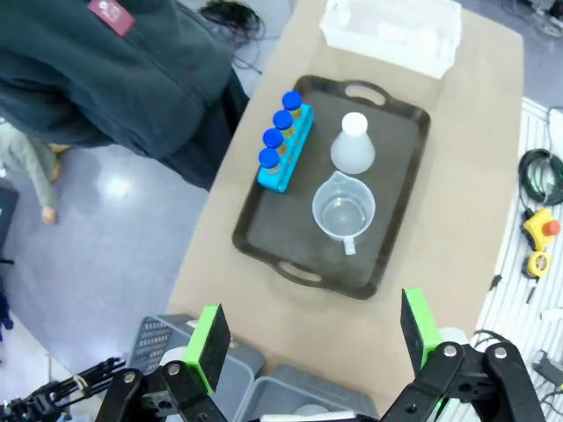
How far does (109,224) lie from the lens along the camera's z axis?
1.73m

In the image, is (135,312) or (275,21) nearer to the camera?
(135,312)

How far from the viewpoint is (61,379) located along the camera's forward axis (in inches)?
64.19

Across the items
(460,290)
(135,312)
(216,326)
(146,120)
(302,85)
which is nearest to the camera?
(216,326)

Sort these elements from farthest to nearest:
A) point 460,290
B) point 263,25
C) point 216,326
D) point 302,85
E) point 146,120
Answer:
point 263,25, point 302,85, point 146,120, point 460,290, point 216,326

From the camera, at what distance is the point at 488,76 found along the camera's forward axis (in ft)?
1.92

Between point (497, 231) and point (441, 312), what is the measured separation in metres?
0.20

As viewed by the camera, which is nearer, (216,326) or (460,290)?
(216,326)

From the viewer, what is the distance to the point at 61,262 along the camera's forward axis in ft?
5.80

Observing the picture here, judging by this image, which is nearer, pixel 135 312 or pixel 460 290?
pixel 460 290

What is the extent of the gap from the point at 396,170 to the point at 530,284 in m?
0.48

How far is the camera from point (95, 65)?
42.7cm

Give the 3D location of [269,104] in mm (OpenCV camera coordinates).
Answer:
(-31, -242, 661)

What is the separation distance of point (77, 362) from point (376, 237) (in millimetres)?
2058

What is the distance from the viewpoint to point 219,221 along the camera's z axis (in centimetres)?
63.9

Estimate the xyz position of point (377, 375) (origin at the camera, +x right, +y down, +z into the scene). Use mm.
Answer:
(177, 301, 534)

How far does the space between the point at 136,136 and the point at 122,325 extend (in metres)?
1.41

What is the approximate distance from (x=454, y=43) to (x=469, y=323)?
573 mm

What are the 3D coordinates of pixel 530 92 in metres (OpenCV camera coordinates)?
(1.472, -0.736, 1.390)

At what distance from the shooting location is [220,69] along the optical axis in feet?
2.17

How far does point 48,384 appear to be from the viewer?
5.208 ft

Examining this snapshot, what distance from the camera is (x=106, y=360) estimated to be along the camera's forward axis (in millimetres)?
1439

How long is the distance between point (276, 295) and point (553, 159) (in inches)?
31.77
